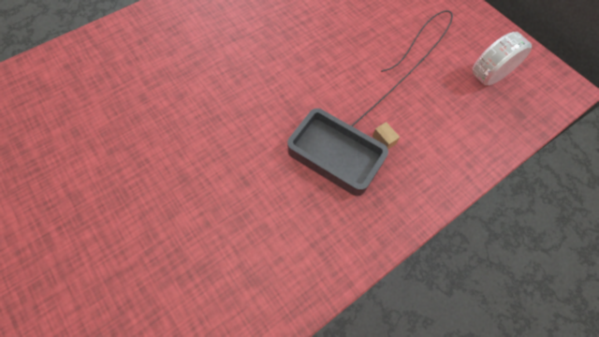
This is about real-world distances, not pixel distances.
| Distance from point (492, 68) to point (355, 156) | 25.5 cm |
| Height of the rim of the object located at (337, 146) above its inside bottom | 2.0 cm |
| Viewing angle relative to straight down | 25° |
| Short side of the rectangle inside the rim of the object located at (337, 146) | 6.8 cm |
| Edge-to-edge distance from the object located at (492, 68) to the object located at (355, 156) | 20.8 cm |
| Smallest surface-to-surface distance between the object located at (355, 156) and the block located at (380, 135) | 0.8 cm |
